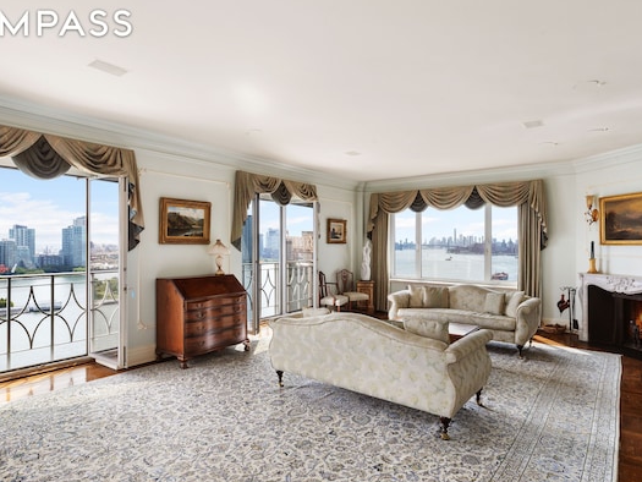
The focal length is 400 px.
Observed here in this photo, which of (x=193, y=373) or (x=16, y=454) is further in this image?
(x=193, y=373)

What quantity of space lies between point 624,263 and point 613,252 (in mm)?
210

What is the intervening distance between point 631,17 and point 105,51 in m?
3.18

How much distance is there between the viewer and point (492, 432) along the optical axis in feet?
9.84

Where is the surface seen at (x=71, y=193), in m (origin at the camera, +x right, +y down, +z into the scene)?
(-3.81, -0.72, 6.00)

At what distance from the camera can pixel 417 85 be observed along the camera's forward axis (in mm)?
3292

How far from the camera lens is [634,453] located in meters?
2.76

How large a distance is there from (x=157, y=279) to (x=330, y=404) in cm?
260

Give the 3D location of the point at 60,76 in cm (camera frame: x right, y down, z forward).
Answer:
(-200, -126, 302)

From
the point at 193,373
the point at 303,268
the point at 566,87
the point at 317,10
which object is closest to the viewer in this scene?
the point at 317,10

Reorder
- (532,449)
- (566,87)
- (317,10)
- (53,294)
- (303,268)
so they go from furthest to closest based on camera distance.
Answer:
(303,268) → (53,294) → (566,87) → (532,449) → (317,10)

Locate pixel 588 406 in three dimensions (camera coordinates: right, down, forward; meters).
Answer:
(2.26, 1.41, 3.50)

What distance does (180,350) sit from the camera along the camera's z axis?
4413 mm

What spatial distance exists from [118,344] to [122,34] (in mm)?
3464

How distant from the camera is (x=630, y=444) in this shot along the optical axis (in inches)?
113

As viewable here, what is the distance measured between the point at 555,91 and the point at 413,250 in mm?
4815

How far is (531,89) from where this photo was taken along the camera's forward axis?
3.42 meters

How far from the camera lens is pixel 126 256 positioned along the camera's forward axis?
14.6 ft

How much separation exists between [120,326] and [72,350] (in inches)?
56.2

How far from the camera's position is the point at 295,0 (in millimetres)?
2123

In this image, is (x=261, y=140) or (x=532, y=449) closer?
(x=532, y=449)

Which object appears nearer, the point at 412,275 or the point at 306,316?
the point at 306,316

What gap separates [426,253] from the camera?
792 centimetres
